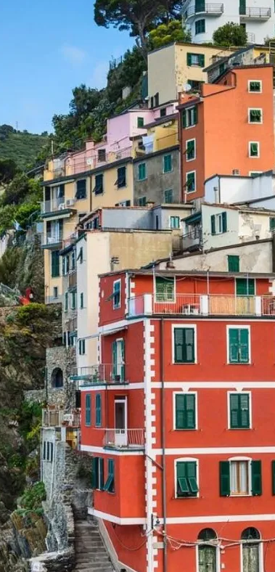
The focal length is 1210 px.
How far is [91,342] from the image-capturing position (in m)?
59.5

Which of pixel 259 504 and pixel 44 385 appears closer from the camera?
pixel 259 504

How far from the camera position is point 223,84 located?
243 feet

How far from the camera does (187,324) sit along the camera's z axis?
48352mm

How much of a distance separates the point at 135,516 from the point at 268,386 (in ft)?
24.6

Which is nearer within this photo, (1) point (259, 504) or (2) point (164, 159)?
(1) point (259, 504)

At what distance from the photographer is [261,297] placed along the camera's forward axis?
50.0 meters

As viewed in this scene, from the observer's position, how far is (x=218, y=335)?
48760 mm

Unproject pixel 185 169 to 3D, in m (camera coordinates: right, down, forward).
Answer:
(2.85, -6.92, 72.16)

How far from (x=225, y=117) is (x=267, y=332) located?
2533cm

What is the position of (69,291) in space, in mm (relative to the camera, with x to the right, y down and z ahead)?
(-3685, 294, 65627)

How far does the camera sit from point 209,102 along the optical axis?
234 feet

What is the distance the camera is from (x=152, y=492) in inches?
1843

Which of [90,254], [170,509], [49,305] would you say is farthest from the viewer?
[49,305]

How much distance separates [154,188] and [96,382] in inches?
987

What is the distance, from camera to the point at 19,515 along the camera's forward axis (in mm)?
60086

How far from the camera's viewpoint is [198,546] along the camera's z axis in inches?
1851

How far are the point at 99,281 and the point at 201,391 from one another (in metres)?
9.03

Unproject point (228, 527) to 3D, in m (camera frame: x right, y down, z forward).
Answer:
(3.55, 9.43, 47.55)

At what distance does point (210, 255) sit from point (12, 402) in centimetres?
1966

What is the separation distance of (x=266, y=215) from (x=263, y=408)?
15169 mm

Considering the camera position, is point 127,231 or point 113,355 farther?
point 127,231

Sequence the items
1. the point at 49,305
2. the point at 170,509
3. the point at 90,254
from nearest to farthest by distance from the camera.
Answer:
the point at 170,509 < the point at 90,254 < the point at 49,305
